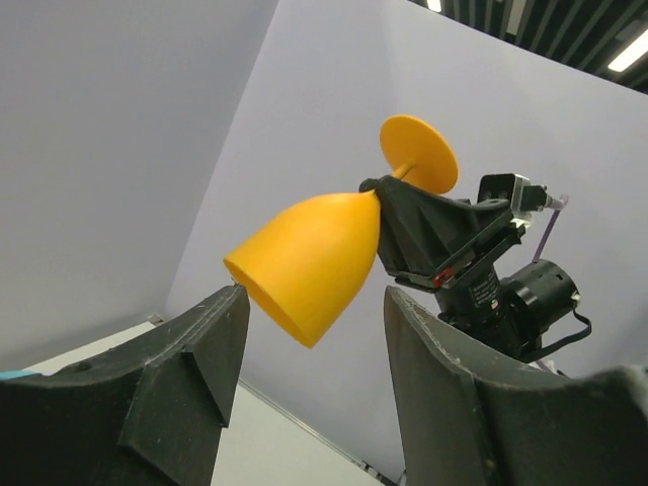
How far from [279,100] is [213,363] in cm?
89.8

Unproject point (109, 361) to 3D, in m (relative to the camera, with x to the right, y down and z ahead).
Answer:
(-0.042, 0.022, 0.075)

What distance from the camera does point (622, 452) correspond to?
0.106 feet

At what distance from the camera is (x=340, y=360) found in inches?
36.25

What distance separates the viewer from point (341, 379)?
0.92m

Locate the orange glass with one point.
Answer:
[314, 258]

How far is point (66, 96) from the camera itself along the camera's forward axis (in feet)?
1.92

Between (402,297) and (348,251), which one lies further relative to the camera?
(348,251)

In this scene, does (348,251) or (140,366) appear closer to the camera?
(140,366)

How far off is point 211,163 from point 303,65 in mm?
316

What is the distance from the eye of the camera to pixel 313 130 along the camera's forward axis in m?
0.90

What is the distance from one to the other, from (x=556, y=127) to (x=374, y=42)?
16.34 inches

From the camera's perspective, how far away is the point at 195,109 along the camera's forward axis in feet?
2.72

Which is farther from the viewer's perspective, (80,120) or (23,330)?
(23,330)

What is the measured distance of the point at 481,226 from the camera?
314mm

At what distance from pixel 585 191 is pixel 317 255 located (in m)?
0.76

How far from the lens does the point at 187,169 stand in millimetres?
900

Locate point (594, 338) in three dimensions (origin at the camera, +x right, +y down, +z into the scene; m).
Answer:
(0.544, 0.187, 0.800)
